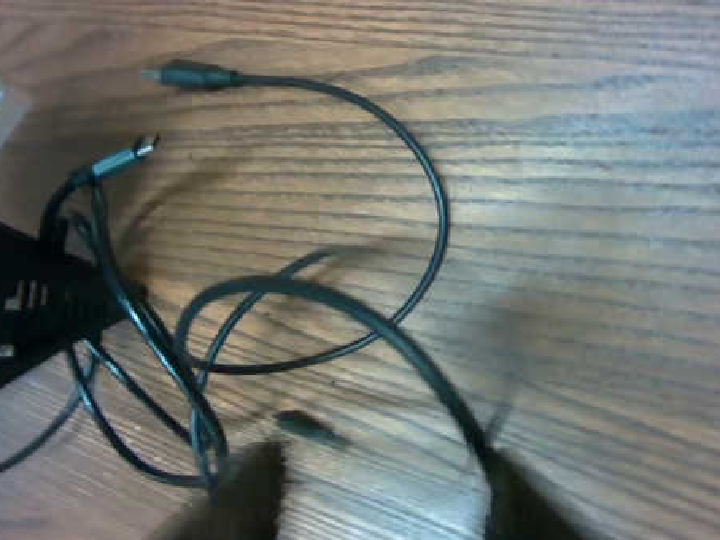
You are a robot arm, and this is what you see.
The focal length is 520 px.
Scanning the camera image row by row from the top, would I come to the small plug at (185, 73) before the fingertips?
yes

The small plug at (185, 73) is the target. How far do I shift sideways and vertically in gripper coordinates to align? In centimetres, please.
10.0 to the left, then 6.1 up

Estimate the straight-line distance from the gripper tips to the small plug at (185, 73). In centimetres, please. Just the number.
22.6

